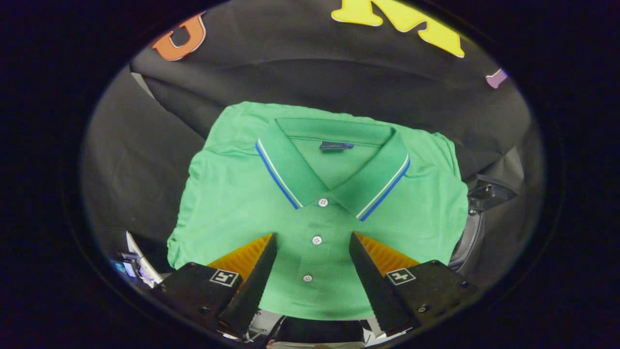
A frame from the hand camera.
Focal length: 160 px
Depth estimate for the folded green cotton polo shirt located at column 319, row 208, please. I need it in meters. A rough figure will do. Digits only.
0.13

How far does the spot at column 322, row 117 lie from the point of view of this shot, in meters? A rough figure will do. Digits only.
0.18

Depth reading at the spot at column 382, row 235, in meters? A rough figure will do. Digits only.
0.12

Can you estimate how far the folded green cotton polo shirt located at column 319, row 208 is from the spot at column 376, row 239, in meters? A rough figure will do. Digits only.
0.06

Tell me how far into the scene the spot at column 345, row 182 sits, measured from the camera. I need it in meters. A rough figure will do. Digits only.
0.13

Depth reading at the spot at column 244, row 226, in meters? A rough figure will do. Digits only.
0.13

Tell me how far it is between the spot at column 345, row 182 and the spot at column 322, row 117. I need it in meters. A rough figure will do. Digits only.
0.10

